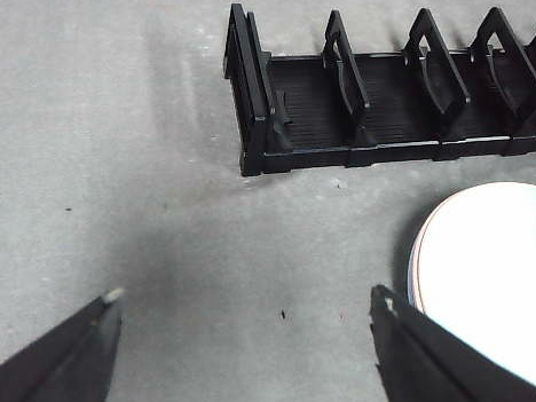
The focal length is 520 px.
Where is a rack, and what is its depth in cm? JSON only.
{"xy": [336, 107], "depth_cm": 47.0}
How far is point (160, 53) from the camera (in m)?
0.486
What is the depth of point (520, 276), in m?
0.408
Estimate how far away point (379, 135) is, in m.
0.447
